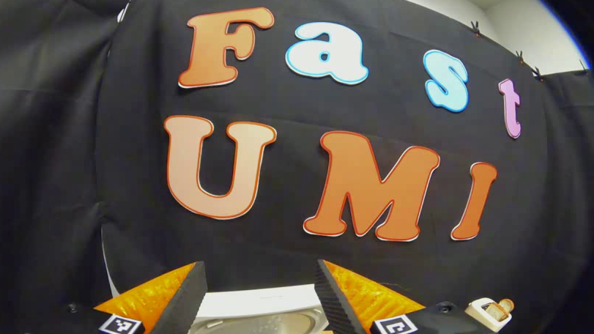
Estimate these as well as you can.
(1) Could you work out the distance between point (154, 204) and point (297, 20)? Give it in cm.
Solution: Roughly 81.6 centimetres
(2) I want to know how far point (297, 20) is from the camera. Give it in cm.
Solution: Roughly 60.0 centimetres
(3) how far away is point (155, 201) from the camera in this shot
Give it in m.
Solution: Roughly 0.646 metres
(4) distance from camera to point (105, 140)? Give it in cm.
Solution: Roughly 56.8 centimetres
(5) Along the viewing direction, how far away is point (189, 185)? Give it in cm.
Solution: Roughly 60.3 centimetres
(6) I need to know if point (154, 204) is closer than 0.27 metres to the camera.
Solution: No
